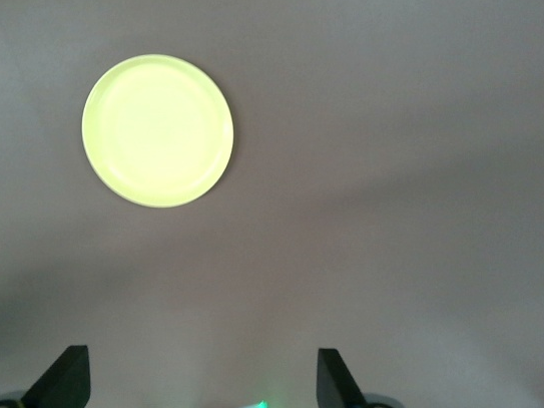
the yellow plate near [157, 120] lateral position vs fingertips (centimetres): left by 8
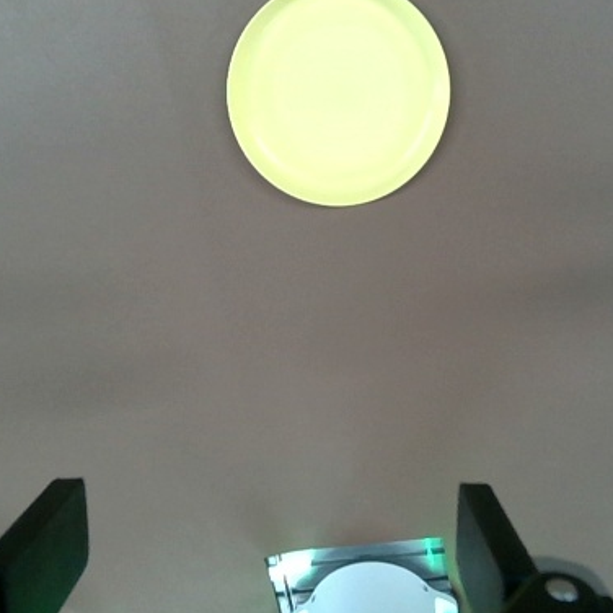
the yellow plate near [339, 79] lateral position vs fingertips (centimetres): right by 3
